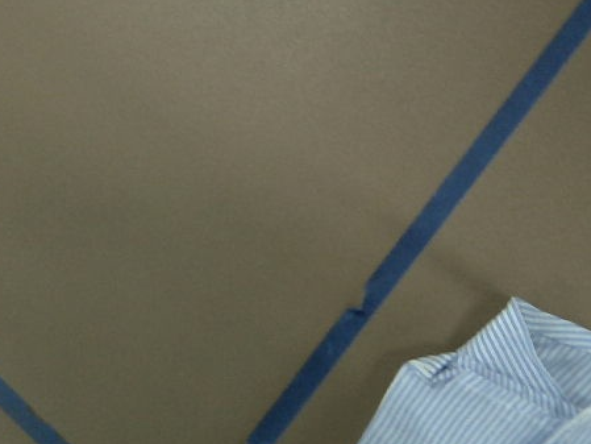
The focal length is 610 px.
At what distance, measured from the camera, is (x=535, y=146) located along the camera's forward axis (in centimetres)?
22.6

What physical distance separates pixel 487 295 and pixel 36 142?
204 mm

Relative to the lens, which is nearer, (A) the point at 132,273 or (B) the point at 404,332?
(B) the point at 404,332

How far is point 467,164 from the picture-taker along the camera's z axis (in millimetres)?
229

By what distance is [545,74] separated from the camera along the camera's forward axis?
0.226 meters

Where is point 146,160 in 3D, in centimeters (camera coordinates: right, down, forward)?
(-6.4, -2.7, 26.2)

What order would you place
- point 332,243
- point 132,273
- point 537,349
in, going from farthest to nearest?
point 132,273, point 332,243, point 537,349

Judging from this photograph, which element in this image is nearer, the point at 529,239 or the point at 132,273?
the point at 529,239

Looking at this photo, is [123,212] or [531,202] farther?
[123,212]

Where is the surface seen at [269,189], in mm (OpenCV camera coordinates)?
(-11, -13, 248)

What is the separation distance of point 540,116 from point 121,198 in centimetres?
17.4

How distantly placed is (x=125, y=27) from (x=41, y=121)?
0.187 ft

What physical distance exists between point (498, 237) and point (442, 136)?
0.044m

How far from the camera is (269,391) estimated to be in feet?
0.802

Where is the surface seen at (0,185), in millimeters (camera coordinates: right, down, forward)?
(-133, -17, 279)

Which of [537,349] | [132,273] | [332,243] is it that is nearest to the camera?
[537,349]

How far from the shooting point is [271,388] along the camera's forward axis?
0.801 feet

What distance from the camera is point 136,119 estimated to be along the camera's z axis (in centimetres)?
26.4

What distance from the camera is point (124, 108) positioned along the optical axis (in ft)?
0.872

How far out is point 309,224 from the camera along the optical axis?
243mm

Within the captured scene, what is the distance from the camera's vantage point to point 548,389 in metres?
0.215

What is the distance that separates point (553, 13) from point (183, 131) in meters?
0.156

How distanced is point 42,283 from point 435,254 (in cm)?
16.8
